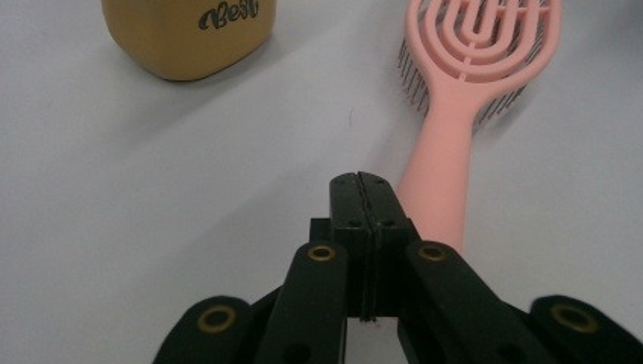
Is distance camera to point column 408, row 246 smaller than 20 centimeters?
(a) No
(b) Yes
(b) Yes
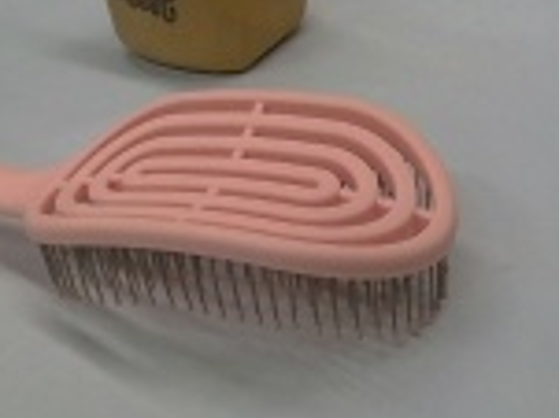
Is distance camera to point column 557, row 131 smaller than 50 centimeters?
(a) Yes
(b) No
(a) Yes
